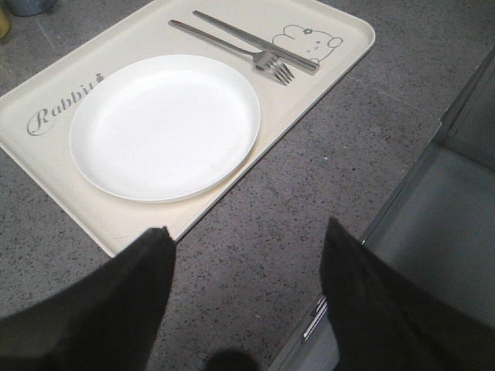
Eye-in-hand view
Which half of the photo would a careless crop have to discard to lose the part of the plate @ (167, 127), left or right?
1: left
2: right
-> 1
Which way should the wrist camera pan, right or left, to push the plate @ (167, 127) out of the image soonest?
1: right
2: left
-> 1
